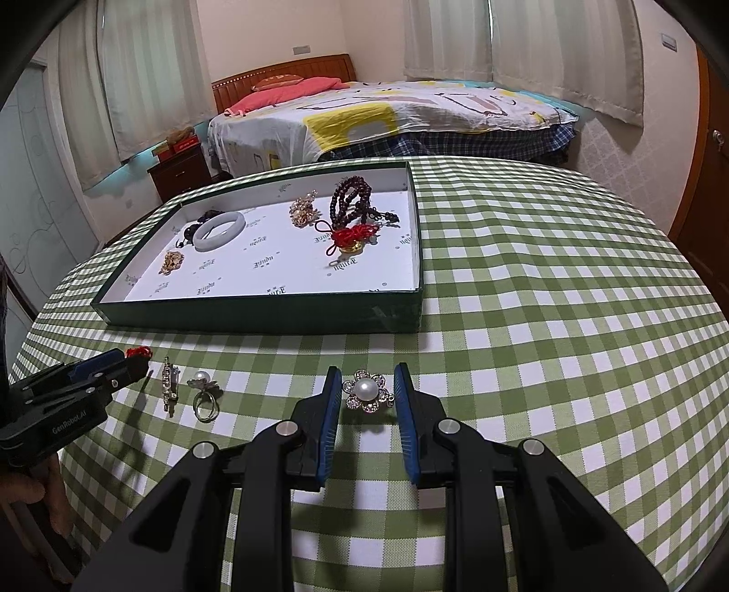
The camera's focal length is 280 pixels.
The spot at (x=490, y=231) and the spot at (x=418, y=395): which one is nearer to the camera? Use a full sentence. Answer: From the camera's viewpoint, the closer of the spot at (x=490, y=231) and the spot at (x=418, y=395) is the spot at (x=418, y=395).
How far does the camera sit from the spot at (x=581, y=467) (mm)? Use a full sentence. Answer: The spot at (x=581, y=467) has a depth from the camera of 91 mm.
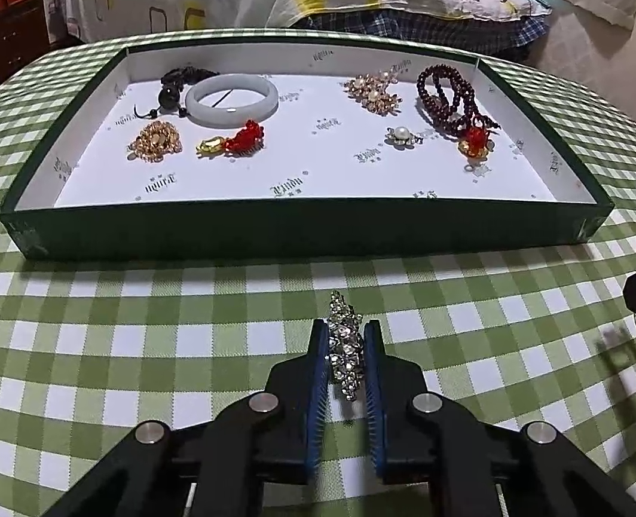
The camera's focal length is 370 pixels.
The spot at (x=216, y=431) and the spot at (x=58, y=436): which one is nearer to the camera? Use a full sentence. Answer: From the camera's viewpoint, the closer of the spot at (x=216, y=431) and the spot at (x=58, y=436) is the spot at (x=216, y=431).
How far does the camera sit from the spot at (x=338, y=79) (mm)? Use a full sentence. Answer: The spot at (x=338, y=79) has a depth from the camera of 291 mm.
